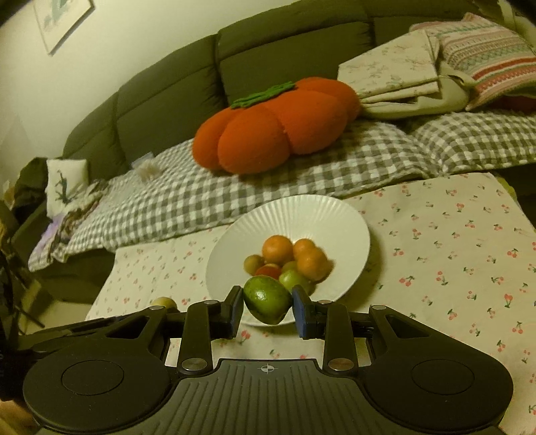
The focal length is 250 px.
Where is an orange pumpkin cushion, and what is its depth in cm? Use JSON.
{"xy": [304, 119], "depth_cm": 37.3}
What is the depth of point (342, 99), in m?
0.396
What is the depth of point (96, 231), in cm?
60.9
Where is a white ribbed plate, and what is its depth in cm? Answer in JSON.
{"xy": [328, 221], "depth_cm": 33.3}
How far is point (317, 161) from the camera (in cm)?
42.5
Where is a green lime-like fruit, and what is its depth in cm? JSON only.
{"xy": [268, 301], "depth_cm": 12.9}
